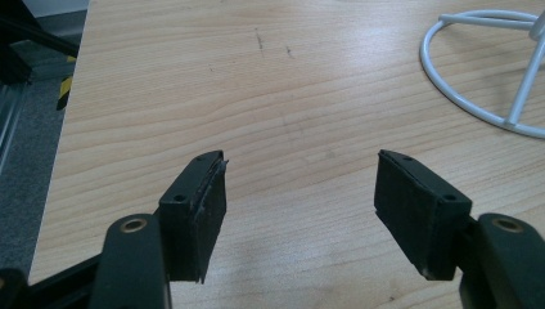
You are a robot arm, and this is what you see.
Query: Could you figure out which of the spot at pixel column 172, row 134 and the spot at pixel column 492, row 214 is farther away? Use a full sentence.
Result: Between the spot at pixel column 172, row 134 and the spot at pixel column 492, row 214, the more distant from the lens is the spot at pixel column 172, row 134.
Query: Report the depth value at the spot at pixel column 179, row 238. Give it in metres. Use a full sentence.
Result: Looking through the camera, the spot at pixel column 179, row 238 is about 0.069 m away.
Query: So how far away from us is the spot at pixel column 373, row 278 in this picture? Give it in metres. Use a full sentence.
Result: The estimated depth of the spot at pixel column 373, row 278 from the camera is 0.128 m.
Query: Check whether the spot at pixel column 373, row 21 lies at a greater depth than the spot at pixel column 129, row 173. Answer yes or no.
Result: yes
